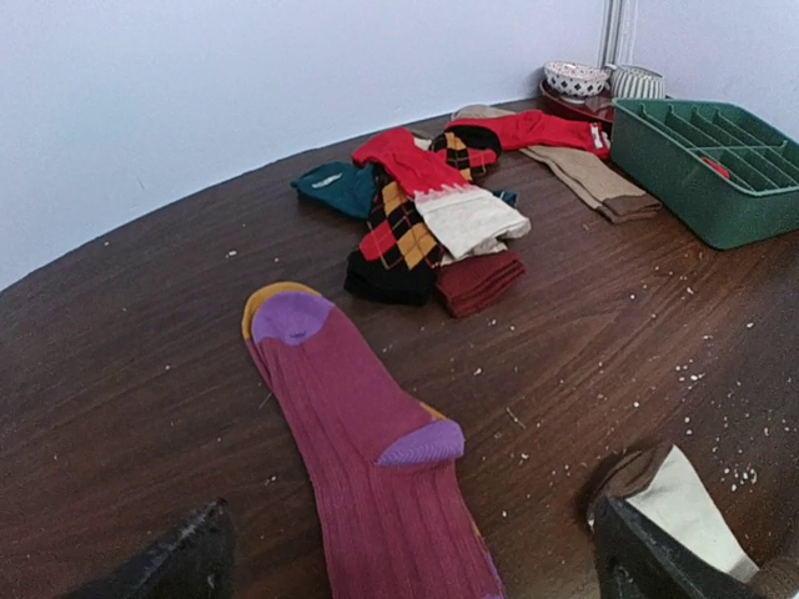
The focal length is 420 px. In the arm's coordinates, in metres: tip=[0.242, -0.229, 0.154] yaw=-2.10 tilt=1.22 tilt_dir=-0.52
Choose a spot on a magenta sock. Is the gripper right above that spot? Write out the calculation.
Magenta sock: at (403, 539)
Spot straight below the gripper: (423, 588)
Error right in the picture ≈ -0.010 m
Error up in the picture ≈ 0.028 m
Picture right, in the arm's axes = (cos(yaw), sin(yaw)) = (cos(-2.10), sin(-2.10)) = (-0.505, -0.863)
Picture up, in the arm's axes = (-sin(yaw), cos(yaw)) = (0.863, -0.505)
Move = error right × picture right + error up × picture up = -0.010 × (-0.505, -0.863) + 0.028 × (0.863, -0.505) = (0.029, -0.006) m
New position = tip + move = (0.242, -0.229) + (0.029, -0.006) = (0.271, -0.235) m
Distance to move = √(0.029² + (-0.006)²) = 0.030 m
Lined up (within 0.02 m)? 0.030 ≥ 0.02, so no
